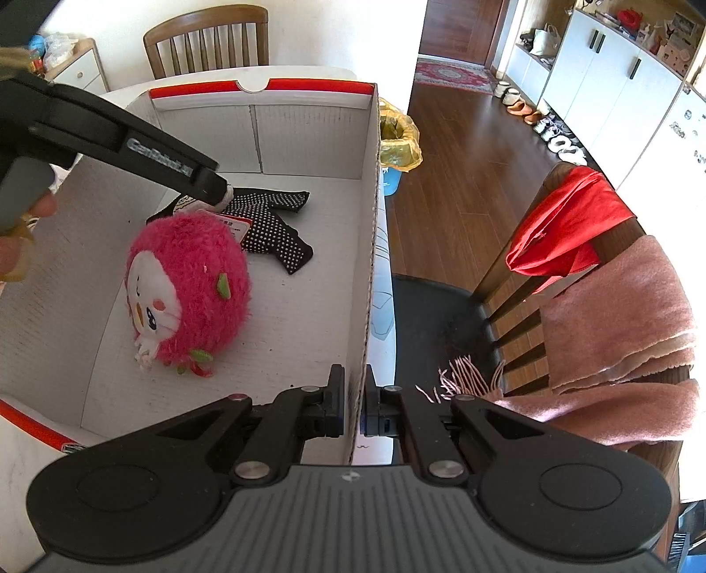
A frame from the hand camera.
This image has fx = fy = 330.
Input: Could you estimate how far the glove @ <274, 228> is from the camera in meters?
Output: around 0.246 m
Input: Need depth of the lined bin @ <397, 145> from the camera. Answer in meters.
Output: around 1.076 m
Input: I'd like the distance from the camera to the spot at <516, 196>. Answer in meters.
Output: around 1.394 m
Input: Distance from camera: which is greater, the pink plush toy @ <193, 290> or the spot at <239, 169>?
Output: the spot at <239, 169>
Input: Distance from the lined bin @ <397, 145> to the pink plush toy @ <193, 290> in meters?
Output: around 1.098 m
